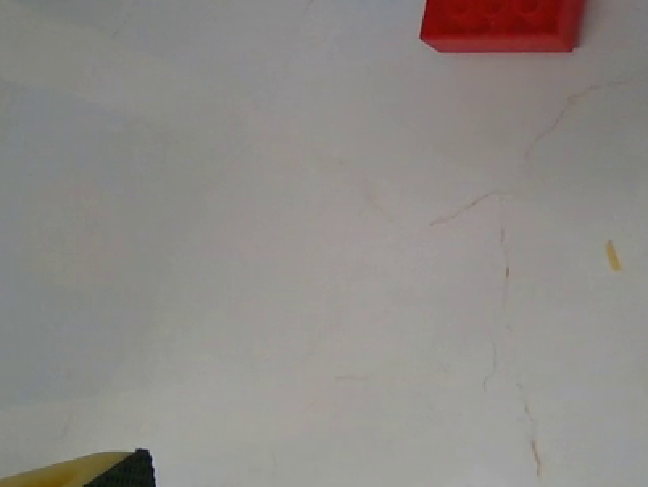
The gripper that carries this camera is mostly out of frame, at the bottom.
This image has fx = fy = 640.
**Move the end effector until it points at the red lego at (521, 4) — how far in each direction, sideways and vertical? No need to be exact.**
right by 0.04 meters, up by 0.05 meters

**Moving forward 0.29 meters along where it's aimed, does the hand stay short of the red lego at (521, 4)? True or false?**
false

